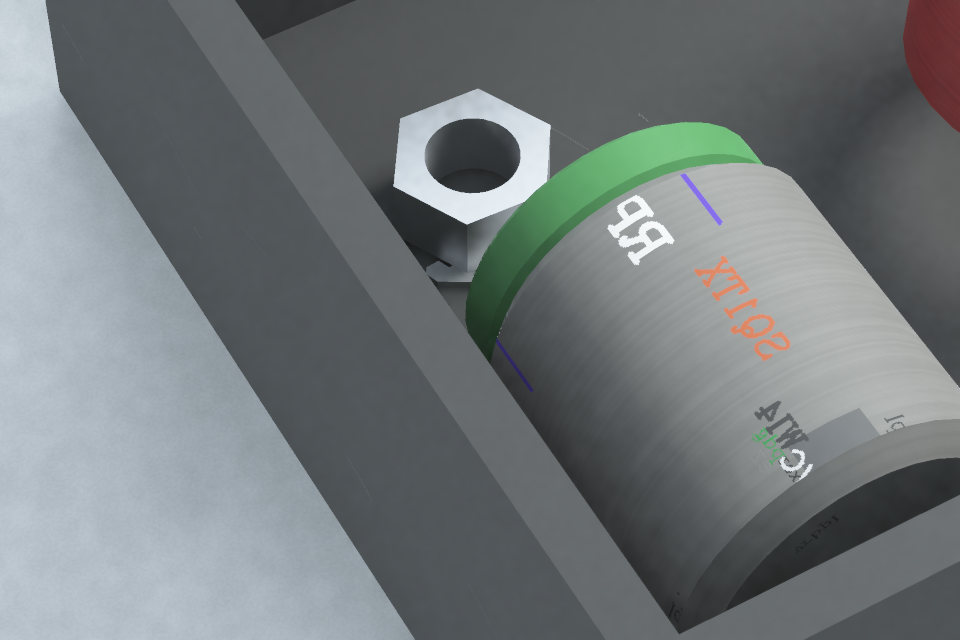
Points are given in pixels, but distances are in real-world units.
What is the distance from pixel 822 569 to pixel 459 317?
8.05 inches

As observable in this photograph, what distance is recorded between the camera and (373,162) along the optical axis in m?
0.930

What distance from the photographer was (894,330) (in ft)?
2.626

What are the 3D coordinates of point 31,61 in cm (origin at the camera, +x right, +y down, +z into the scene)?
(-12.0, -6.9, 95.5)

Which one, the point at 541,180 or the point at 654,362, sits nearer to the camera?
the point at 654,362

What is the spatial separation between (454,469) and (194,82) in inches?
4.81

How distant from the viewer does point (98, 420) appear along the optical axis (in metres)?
0.885

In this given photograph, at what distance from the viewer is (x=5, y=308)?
0.906m

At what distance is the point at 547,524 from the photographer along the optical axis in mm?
723

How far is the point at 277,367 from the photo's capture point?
858 mm

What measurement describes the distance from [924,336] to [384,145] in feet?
0.494

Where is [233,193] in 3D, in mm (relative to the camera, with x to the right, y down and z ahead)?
(-57, -29, 827)

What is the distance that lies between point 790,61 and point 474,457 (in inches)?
9.77

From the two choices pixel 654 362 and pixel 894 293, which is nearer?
pixel 654 362

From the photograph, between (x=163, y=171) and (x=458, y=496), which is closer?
(x=458, y=496)

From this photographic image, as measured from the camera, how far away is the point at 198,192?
85.7 centimetres

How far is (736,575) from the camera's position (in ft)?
2.538
